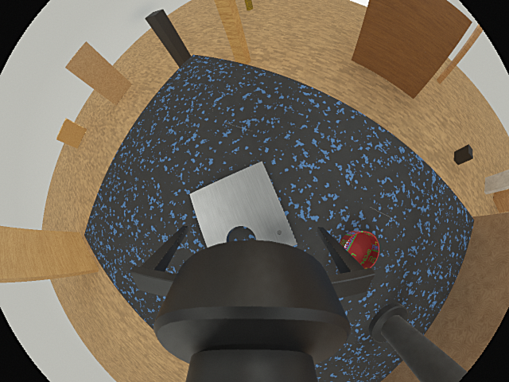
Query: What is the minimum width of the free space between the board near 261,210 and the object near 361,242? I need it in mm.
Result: 72
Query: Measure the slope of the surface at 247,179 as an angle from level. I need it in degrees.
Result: 0
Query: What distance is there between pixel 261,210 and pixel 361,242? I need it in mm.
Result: 181
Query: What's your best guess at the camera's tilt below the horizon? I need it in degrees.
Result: 77
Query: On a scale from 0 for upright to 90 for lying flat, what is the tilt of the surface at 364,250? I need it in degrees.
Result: 90
